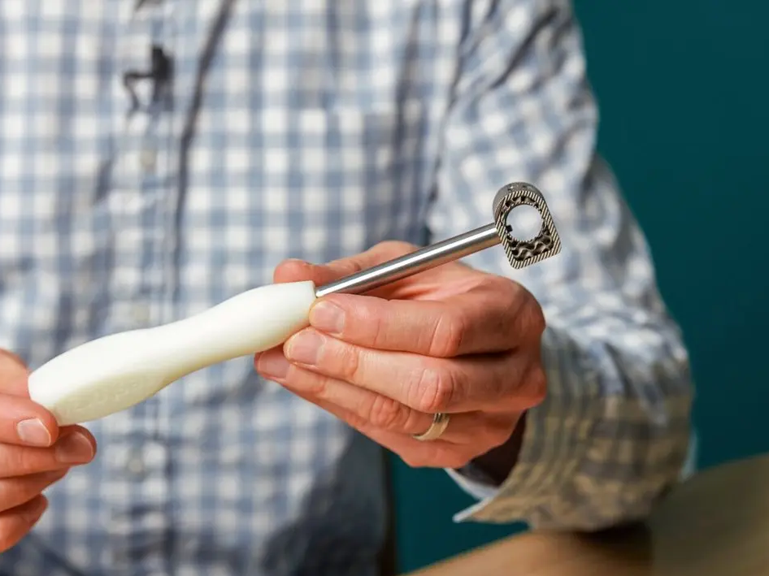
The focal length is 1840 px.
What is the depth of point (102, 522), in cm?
98.8
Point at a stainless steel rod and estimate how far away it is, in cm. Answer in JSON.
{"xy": [415, 261], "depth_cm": 74.2}
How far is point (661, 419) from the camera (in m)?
0.954
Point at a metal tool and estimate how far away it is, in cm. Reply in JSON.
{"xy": [468, 244], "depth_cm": 73.7}
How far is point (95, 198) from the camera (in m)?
0.984
